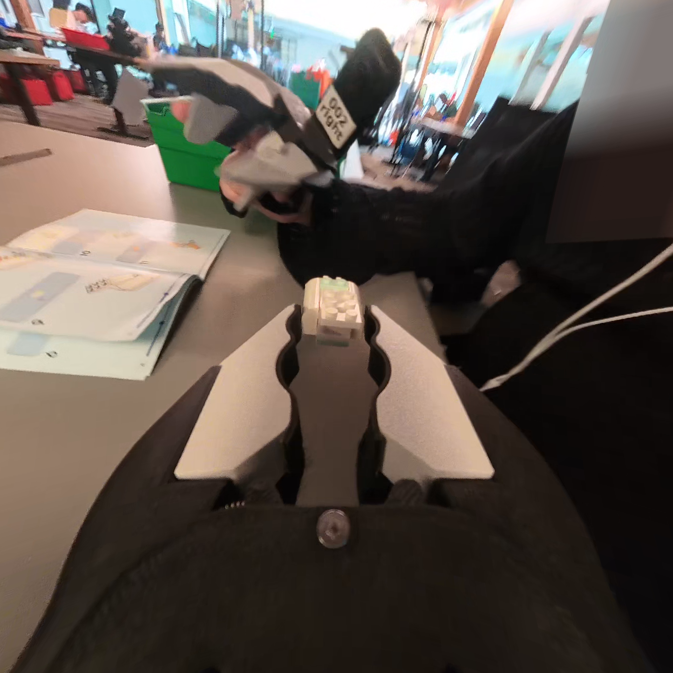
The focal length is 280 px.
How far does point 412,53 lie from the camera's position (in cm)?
483.2

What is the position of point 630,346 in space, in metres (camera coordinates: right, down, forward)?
(0.178, 0.006, 0.171)

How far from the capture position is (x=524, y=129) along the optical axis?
78.3cm

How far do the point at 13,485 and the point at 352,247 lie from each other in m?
0.319

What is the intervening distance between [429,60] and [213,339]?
6914mm

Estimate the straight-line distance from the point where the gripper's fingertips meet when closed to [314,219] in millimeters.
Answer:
215

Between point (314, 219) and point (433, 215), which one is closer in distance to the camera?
point (314, 219)

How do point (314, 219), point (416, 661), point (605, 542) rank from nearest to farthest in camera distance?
point (416, 661) → point (605, 542) → point (314, 219)

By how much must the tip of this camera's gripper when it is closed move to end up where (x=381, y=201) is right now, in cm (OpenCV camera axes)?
(5.7, -15.6, 20.5)

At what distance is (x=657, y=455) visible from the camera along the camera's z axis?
5.50 inches

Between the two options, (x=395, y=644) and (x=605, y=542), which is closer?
(x=395, y=644)

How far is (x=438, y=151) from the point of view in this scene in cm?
418.1

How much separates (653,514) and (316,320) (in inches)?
7.28

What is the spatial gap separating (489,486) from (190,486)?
0.064 meters

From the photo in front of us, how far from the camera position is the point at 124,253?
28.3 centimetres

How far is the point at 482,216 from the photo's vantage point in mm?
337

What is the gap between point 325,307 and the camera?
13.1 cm

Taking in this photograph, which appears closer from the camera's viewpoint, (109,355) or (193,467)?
(193,467)

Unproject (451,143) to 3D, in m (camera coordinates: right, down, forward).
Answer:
(1.647, -2.754, 4.038)

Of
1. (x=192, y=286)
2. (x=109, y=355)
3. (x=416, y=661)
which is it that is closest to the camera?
(x=416, y=661)

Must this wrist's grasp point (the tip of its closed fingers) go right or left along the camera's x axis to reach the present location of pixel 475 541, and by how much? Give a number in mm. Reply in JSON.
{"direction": "right", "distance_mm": 24}

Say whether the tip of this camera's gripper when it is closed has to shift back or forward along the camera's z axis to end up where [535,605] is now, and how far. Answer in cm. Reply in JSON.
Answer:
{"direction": "back", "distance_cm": 11.0}

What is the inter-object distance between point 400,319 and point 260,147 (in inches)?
7.86

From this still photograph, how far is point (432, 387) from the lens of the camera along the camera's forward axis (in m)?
0.086

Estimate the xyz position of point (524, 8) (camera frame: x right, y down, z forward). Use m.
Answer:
(3.002, -5.220, 4.500)

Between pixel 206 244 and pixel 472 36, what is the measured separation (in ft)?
24.035

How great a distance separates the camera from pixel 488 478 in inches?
2.46
